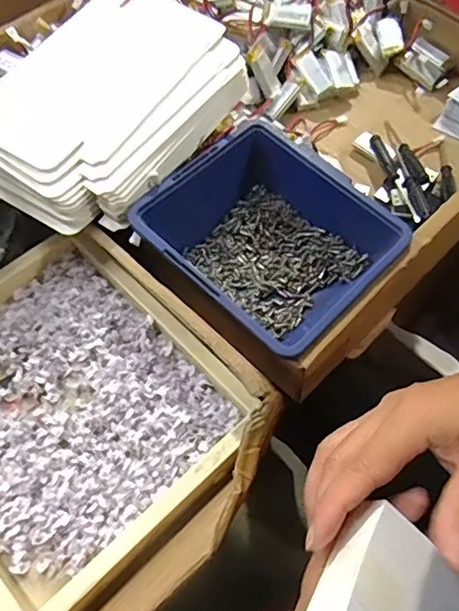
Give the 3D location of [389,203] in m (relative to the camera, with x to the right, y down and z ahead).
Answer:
(0.123, -0.078, 0.402)

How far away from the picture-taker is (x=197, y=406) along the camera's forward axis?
0.324m

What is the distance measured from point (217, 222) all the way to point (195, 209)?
18mm

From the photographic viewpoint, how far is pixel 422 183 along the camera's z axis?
400mm

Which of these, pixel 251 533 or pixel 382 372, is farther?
pixel 251 533

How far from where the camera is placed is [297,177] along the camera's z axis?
366 mm

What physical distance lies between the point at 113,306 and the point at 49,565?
0.153 m

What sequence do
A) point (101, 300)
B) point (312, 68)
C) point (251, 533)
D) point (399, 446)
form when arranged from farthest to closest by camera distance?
point (251, 533)
point (312, 68)
point (101, 300)
point (399, 446)

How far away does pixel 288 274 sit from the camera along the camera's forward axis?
366mm

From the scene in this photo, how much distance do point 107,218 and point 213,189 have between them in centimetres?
8.5

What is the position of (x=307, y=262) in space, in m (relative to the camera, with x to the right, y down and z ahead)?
(0.055, -0.030, 0.368)

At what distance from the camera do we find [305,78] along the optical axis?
45.0cm

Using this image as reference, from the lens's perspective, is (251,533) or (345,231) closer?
(345,231)

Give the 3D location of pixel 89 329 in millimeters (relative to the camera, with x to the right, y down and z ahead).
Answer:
(-88, 15, 345)

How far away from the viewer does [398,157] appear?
0.419 m

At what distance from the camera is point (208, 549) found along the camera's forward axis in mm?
270

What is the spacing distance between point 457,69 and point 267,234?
25.6 centimetres

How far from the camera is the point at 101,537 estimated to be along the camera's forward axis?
289 mm

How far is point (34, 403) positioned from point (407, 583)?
0.765ft

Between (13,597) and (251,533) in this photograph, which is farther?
(251,533)

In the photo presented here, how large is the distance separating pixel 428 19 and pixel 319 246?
0.250 meters

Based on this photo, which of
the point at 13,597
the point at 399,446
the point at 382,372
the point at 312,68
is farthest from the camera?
the point at 382,372

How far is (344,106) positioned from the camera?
1.535ft
